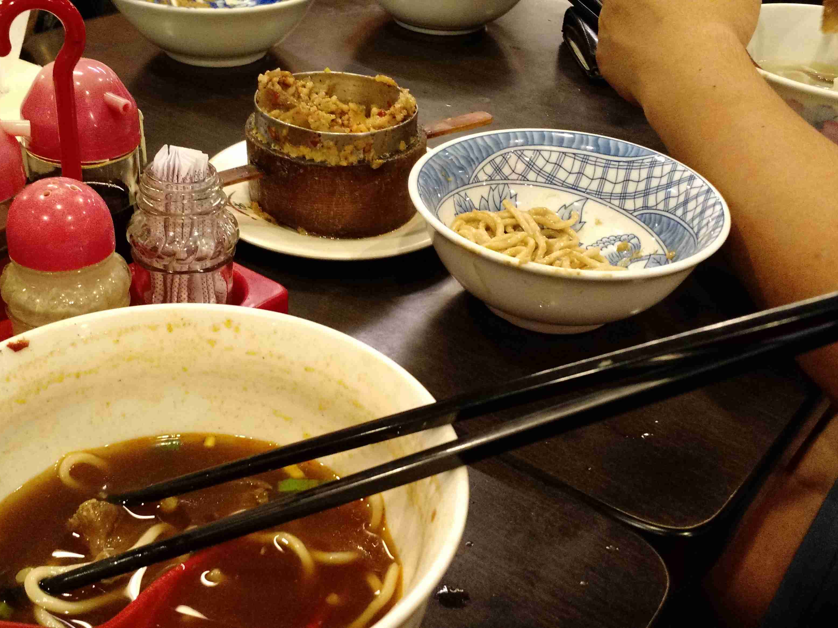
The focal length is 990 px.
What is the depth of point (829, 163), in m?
0.49
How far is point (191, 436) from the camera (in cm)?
36.7
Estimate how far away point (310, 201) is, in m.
0.51
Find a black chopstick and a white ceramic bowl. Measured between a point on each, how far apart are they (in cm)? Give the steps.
Black chopstick: at (453, 451), depth ≈ 28.2 cm
White ceramic bowl: at (567, 189), depth ≈ 53.9 cm
Offset in the image plane ≈ 13.6 cm
Depth offset = 53.9 - 28.2 = 25.7 cm
Total distance = √(offset in the image plane² + depth offset²) = √(13.6² + 25.7²) = 29.1 cm
